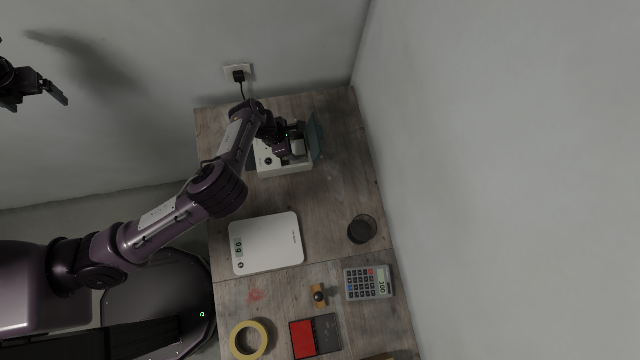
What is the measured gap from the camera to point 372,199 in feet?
4.193

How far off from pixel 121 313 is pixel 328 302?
3.489ft

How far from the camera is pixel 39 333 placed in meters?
0.824

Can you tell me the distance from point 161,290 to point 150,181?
622 millimetres

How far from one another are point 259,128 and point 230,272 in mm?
475

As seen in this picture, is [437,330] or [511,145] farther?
[437,330]

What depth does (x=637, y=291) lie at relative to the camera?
0.384 meters

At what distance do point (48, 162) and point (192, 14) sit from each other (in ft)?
3.586

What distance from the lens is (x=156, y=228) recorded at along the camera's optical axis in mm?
735

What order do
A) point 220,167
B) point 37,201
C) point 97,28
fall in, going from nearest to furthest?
1. point 220,167
2. point 97,28
3. point 37,201

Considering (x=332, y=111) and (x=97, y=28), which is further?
(x=332, y=111)

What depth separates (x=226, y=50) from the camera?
1133 millimetres

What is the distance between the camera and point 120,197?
209.8cm

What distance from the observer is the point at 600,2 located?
370 mm

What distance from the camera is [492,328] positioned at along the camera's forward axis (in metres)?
0.688

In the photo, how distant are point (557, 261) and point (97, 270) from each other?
0.789 meters

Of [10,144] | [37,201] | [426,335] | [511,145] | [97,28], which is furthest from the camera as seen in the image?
[37,201]

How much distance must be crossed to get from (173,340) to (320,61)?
4.162ft

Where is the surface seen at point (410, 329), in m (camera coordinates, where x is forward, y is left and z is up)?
(1.168, -0.277, -0.457)

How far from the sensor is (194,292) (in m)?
1.736

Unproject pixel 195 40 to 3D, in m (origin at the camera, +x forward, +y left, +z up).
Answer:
(1.065, 0.347, 0.389)

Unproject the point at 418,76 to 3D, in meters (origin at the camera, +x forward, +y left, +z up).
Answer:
(0.822, -0.212, 0.223)

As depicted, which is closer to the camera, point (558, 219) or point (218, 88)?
point (558, 219)
